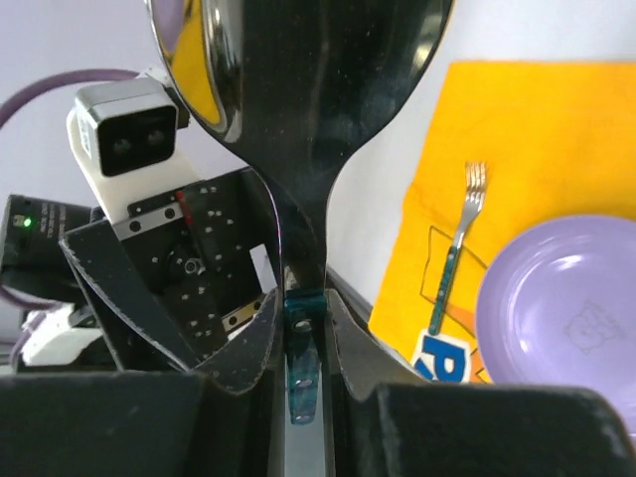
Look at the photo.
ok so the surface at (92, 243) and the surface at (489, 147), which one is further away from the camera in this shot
The surface at (489, 147)
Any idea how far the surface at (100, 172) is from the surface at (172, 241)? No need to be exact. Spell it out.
Five centimetres
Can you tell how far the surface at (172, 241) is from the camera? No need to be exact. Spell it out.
Twenty-two centimetres
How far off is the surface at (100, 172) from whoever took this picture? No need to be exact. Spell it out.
Nineteen centimetres
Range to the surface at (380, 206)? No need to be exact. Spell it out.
Fifty-nine centimetres
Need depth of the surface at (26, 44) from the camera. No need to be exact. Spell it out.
Fifty-eight centimetres
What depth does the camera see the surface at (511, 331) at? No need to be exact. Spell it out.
Thirty-nine centimetres
